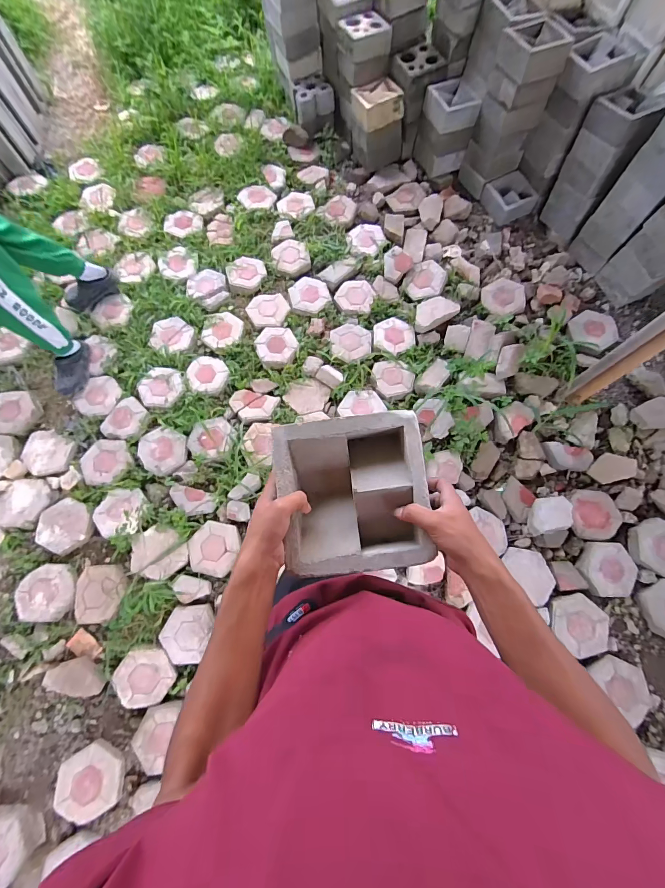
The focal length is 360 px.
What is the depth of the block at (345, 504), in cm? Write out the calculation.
Endpoints: (344, 417), (365, 572)
Actual span ≈ 21.3 cm
Span in pixels = √((365 − 344)² + (572 − 417)²) = 156 px
Depth = focal length × actual span ÷ span in pixels = 360 × 21.3 ÷ 156 = 49.2 cm
